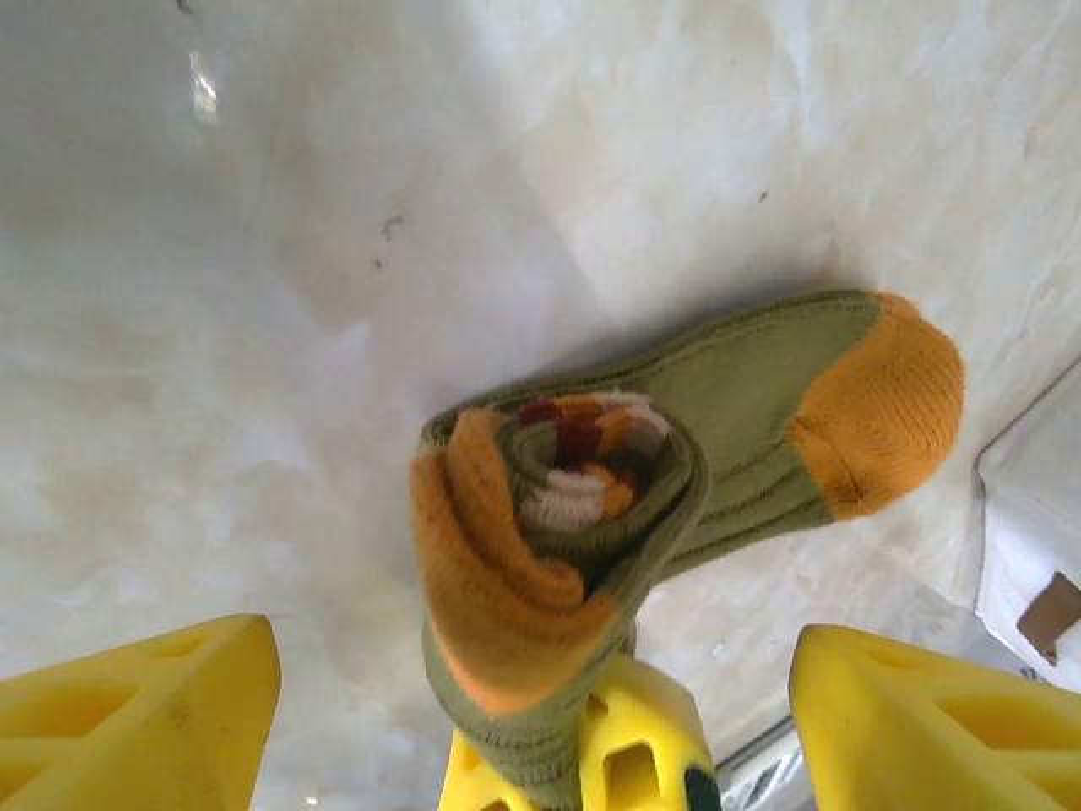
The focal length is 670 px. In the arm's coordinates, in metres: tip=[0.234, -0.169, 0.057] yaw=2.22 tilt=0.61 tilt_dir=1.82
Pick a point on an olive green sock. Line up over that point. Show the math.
Olive green sock: at (676, 457)
Where the gripper would land: (511, 621)
Gap right in the picture ≈ 0.038 m
Gap up in the picture ≈ 0.006 m
Picture right, in the arm's axes = (cos(yaw), sin(yaw)) = (cos(2.22), sin(2.22)) = (-0.605, 0.797)
Picture up, in the arm's axes = (-sin(yaw), cos(yaw)) = (-0.797, -0.605)
Move = gap right × picture right + gap up × picture up = 0.038 × (-0.605, 0.797) + 0.006 × (-0.797, -0.605) = (-0.028, 0.027) m
Goal = tip + move = (0.234, -0.169) + (-0.028, 0.027) = (0.206, -0.142) m
Length of the move = √((-0.028)² + 0.027²) = 0.039 m
Lined up before moving (within 0.02 m)? 0.039 ≥ 0.02, so no
